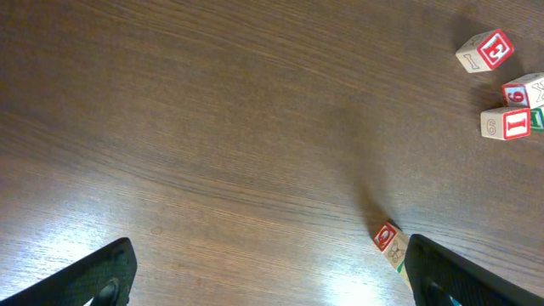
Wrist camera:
The distance between the lens and point (388,73) is 30.6 cm.
Seen from the camera, point (484,168) lies at a depth of 33.5 cm.
distance from point (382,234) to point (29,92) is roughly 42.7 cm
The camera depth at point (415,148) is 32.5 cm.
The distance from the camera to point (246,178) is 32.1 cm.
